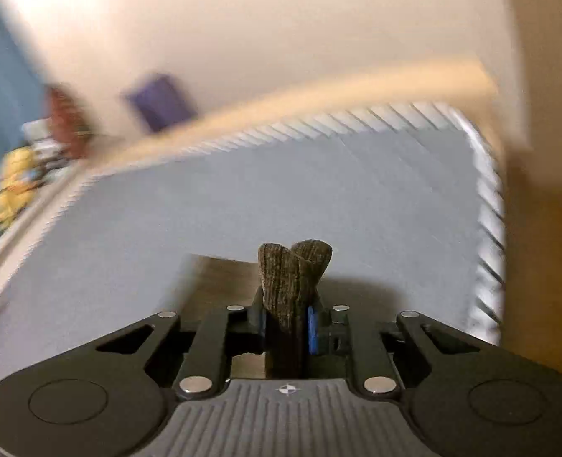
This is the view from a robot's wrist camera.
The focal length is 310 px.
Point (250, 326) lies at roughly 9 cm from the camera.
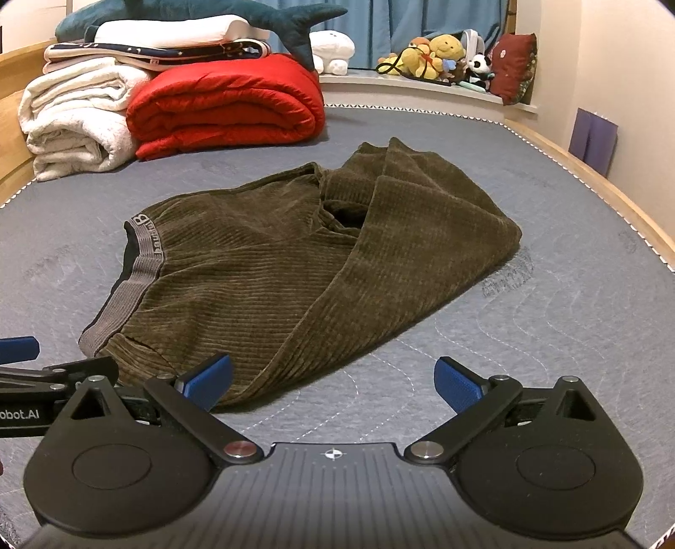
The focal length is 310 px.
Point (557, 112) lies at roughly 113 cm from the camera.
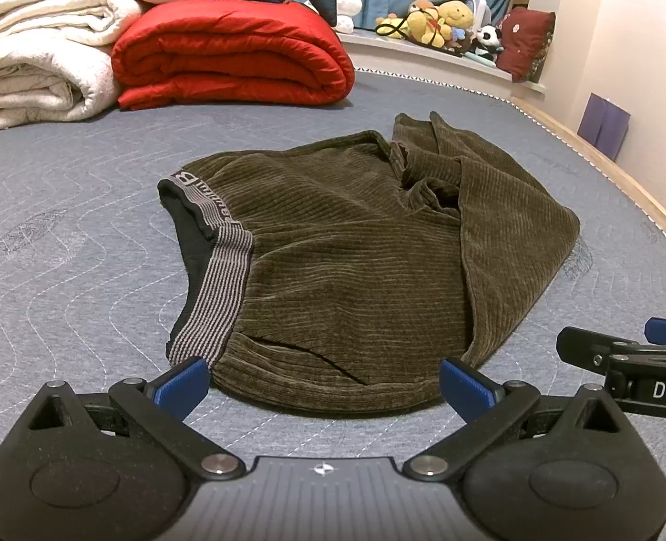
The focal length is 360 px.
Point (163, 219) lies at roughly 41 cm from the camera.
